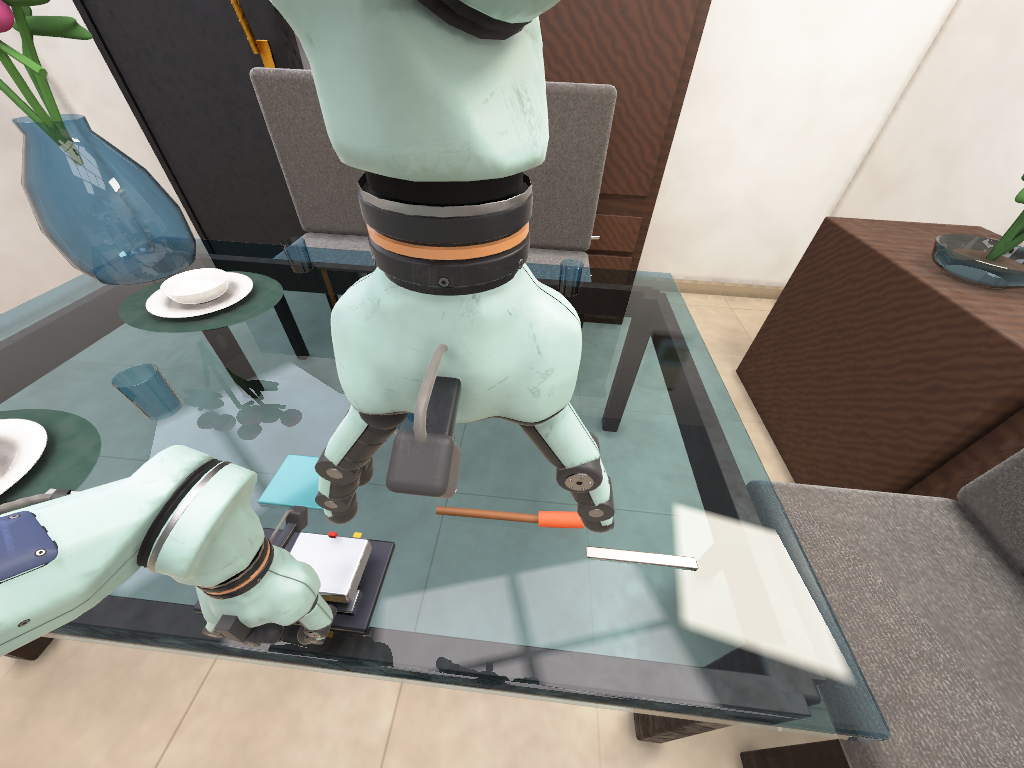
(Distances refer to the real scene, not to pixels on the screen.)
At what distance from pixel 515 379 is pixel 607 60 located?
198.4cm

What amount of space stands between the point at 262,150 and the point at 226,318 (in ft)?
6.375

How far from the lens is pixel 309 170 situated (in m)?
1.825

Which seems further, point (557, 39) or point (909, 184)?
point (909, 184)

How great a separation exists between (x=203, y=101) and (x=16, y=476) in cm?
252.3

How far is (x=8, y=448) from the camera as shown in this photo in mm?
681

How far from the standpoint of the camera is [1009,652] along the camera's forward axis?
70.8cm

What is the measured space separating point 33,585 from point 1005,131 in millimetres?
2824

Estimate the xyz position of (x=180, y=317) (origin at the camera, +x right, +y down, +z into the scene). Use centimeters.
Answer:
(-87.4, -17.5, 98.1)

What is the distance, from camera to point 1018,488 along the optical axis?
32.08 inches

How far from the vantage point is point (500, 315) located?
0.448ft

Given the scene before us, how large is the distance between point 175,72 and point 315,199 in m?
1.163

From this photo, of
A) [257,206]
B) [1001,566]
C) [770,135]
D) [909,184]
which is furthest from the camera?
[257,206]

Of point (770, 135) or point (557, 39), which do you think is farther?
point (770, 135)

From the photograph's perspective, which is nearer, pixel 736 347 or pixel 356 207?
pixel 356 207

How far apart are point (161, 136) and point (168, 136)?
0.047m

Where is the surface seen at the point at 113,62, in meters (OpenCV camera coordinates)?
(-2.193, -1.770, 2.048)

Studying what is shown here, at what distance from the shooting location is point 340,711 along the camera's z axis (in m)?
1.004

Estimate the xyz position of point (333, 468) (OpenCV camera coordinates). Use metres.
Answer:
(-0.101, 0.048, 0.210)

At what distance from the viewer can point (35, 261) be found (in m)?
2.284

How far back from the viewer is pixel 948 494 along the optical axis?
1.109 m

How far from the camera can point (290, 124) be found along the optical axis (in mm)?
1700

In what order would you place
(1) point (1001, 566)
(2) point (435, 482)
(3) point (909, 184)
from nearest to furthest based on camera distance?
(2) point (435, 482), (1) point (1001, 566), (3) point (909, 184)
